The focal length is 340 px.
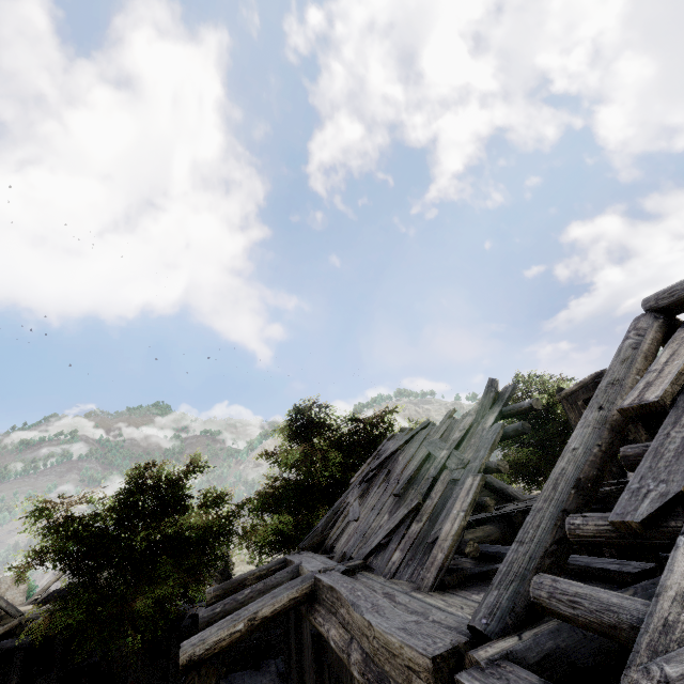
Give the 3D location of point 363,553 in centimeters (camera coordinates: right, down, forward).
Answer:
(45, 437, 708)

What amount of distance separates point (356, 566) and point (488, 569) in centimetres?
306

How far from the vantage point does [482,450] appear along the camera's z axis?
631cm

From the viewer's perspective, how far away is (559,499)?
3432 millimetres

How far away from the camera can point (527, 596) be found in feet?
9.52

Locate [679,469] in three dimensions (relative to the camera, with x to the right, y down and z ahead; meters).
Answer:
(2.25, 0.85, 2.29)

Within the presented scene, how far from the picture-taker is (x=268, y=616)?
6066 millimetres

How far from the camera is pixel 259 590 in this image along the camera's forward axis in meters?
8.02

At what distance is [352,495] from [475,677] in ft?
30.1

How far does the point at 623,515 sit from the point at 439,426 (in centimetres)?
713

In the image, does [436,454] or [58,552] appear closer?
[436,454]

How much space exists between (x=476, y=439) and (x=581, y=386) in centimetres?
1445

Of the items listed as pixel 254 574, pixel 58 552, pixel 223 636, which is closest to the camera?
pixel 223 636

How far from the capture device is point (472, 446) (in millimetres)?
6785

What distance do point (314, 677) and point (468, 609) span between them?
412cm

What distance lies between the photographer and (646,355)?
15.1ft

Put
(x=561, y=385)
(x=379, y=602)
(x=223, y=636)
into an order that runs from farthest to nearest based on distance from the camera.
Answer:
(x=561, y=385)
(x=223, y=636)
(x=379, y=602)

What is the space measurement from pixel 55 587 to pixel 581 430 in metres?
95.2

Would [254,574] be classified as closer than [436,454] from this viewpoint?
No

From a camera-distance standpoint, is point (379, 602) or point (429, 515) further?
point (429, 515)

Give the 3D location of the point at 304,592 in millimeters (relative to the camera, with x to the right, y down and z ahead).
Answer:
(-705, 4655, 6352)

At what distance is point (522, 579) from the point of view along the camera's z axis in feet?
9.80

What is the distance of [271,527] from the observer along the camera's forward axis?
14367 mm
